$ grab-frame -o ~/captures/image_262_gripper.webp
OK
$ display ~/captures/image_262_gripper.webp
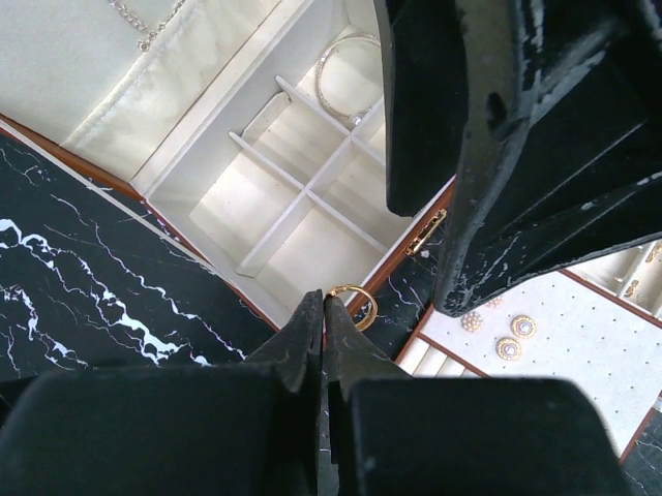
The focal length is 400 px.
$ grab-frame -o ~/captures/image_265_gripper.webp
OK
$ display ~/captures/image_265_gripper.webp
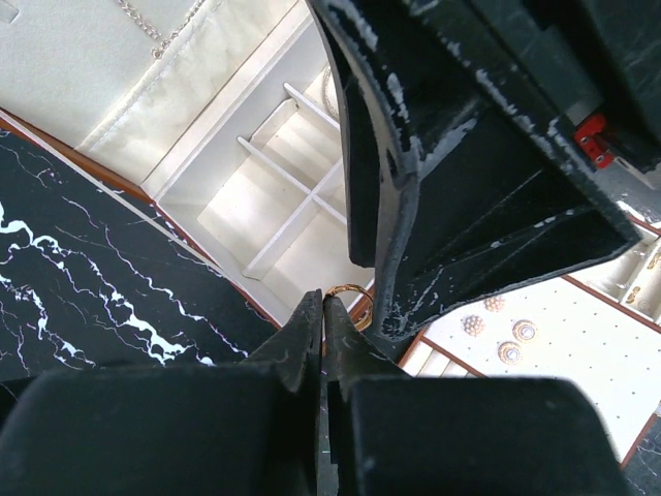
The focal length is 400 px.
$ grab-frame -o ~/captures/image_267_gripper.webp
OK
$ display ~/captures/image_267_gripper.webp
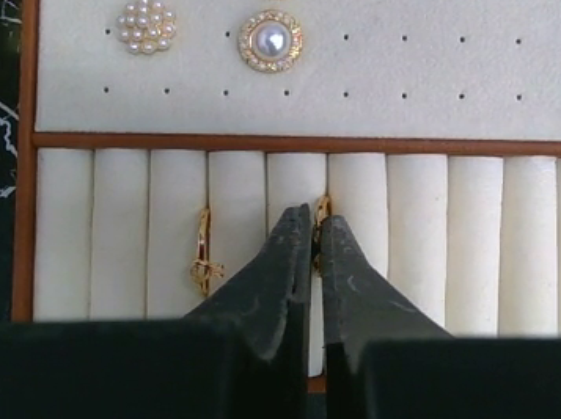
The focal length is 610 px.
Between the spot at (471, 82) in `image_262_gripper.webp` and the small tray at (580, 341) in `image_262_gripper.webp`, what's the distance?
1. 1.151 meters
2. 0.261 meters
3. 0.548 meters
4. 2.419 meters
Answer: 2
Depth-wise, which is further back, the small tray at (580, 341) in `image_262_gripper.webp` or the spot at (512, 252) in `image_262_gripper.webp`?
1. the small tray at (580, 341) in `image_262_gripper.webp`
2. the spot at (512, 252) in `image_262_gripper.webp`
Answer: 1
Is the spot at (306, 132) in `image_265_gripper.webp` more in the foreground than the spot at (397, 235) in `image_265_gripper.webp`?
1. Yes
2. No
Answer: 2
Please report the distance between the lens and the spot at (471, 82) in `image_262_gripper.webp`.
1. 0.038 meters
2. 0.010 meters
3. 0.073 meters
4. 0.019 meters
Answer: 3
